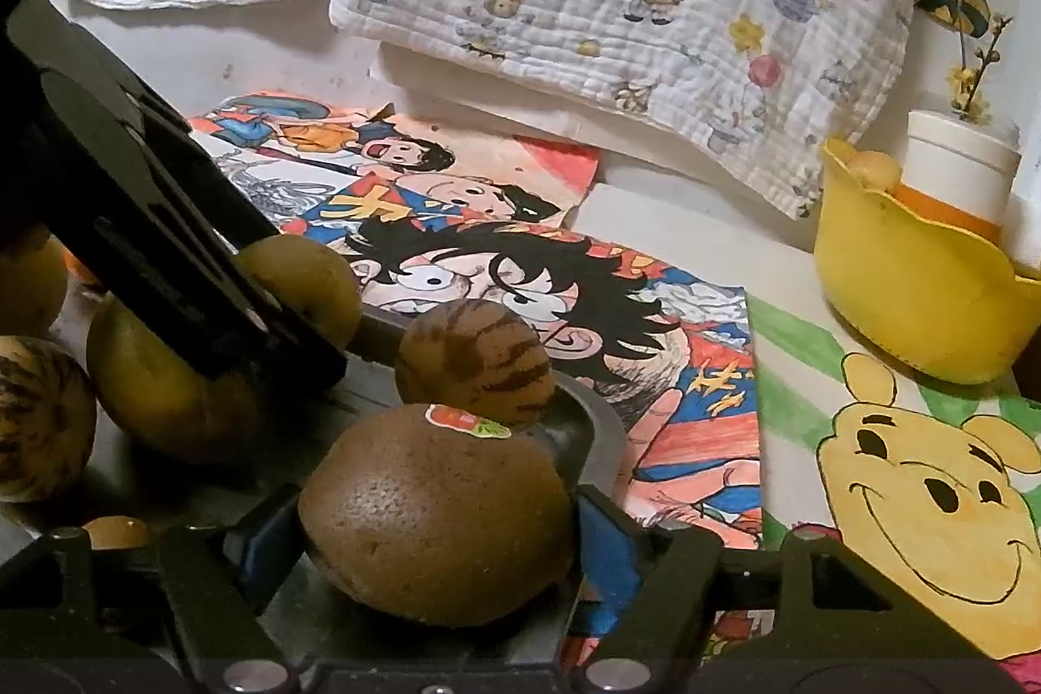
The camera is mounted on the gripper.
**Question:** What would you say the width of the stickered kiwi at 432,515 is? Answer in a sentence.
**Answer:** I'd say 5.6 cm.

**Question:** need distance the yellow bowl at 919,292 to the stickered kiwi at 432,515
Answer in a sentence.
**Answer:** My estimate is 31.6 cm.

